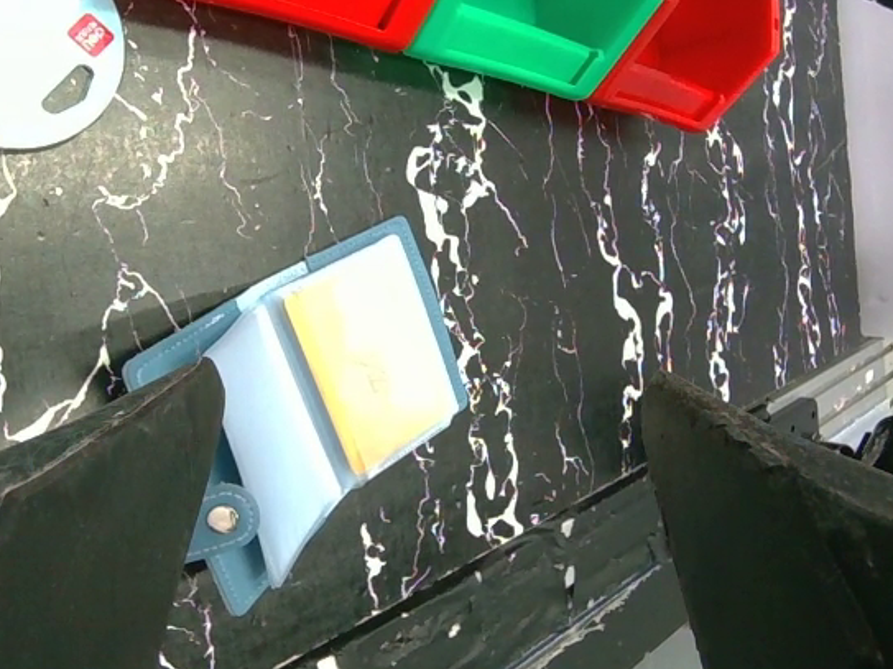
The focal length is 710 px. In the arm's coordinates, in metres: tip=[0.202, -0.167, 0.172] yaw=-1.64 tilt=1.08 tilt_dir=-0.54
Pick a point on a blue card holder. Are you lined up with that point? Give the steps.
Blue card holder: at (231, 549)
Where the gripper would land if lowered straight down: (167, 346)
Offset right in the picture ~ 0.003 m
Offset up in the picture ~ -0.063 m
Picture right, in the arm's axes = (cos(yaw), sin(yaw)) = (cos(-1.64), sin(-1.64)) = (-0.069, -0.998)
Picture up, in the arm's axes = (-sin(yaw), cos(yaw)) = (0.998, -0.069)
Move = offset right * picture right + offset up * picture up = 0.003 * (-0.069, -0.998) + (-0.063) * (0.998, -0.069) = (-0.063, 0.001) m
Goal = tip + move = (0.202, -0.167) + (-0.063, 0.001) = (0.139, -0.166) m
Distance to move = sqrt((-0.063)**2 + 0.001**2) = 0.063 m
Lined up (within 0.02 m)? 0.063 >= 0.02, so no
